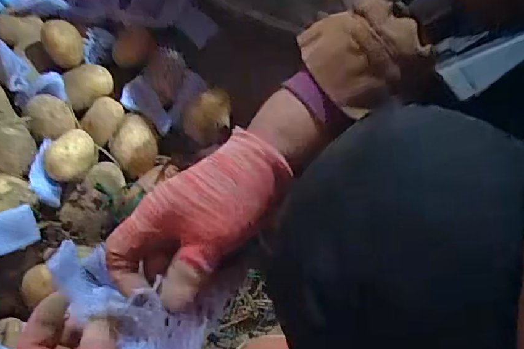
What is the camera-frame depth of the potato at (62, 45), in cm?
67.7
